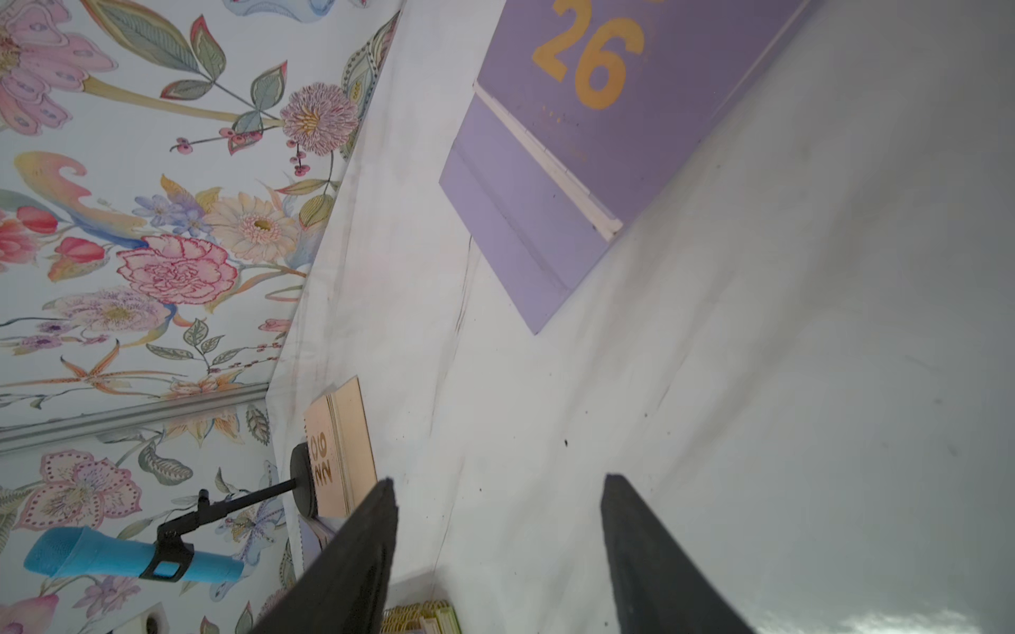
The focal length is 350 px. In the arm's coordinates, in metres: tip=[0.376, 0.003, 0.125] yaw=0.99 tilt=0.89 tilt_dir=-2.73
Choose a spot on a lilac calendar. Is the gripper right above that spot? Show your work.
Lilac calendar: at (608, 82)
Going straight down, the gripper lands at: (665, 413)
Gap right in the picture ≈ -0.022 m
Gap up in the picture ≈ 0.150 m
Picture right, in the arm's axes = (cos(yaw), sin(yaw)) = (cos(0.99), sin(0.99)) = (0.549, 0.836)
Picture up, in the arm's axes = (-sin(yaw), cos(yaw)) = (-0.836, 0.549)
Move = gap right × picture right + gap up × picture up = -0.022 × (0.549, 0.836) + 0.150 × (-0.836, 0.549) = (-0.137, 0.064) m
Goal = tip + move = (0.376, 0.003) + (-0.137, 0.064) = (0.239, 0.067) m
Length of the move = √((-0.137)² + 0.064²) = 0.151 m
Lined up (within 0.02 m)? 0.151 ≥ 0.02, so no
